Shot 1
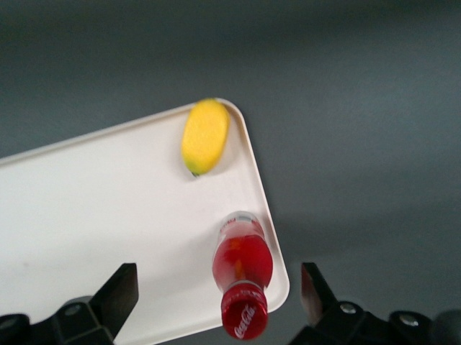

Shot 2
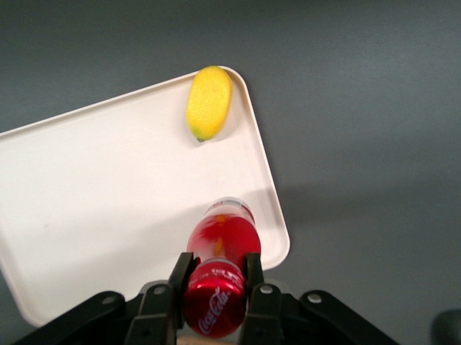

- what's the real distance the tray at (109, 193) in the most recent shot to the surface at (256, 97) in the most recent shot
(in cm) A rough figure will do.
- Approx. 23 centimeters
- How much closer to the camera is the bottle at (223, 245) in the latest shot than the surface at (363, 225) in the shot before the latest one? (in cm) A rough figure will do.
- 20 centimeters
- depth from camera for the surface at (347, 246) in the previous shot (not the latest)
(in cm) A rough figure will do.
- Approx. 35 centimeters
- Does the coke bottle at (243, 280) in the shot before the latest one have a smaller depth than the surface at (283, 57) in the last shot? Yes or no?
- Yes
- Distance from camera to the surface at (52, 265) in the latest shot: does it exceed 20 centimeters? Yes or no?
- Yes
